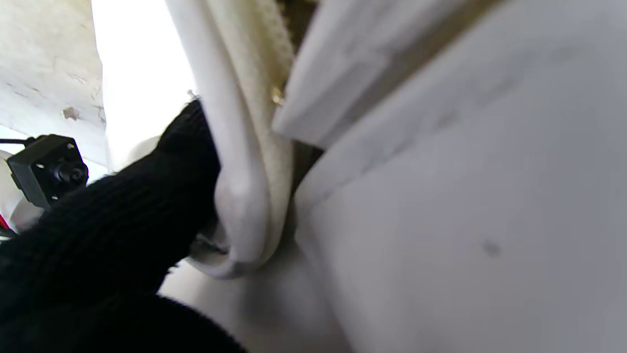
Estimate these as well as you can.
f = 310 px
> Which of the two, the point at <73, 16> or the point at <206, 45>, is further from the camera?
The point at <73, 16> is further.
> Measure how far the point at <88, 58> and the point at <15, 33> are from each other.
Close to 5.6 centimetres.
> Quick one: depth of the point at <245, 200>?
Estimated at 7.8 centimetres.
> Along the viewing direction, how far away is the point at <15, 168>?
Somewhere near 20.2 centimetres.
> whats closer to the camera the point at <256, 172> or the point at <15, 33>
The point at <256, 172>.
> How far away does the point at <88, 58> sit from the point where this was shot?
The camera is 24.7 centimetres from the point at <88, 58>.
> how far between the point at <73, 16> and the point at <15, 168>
Approximately 10.5 centimetres.
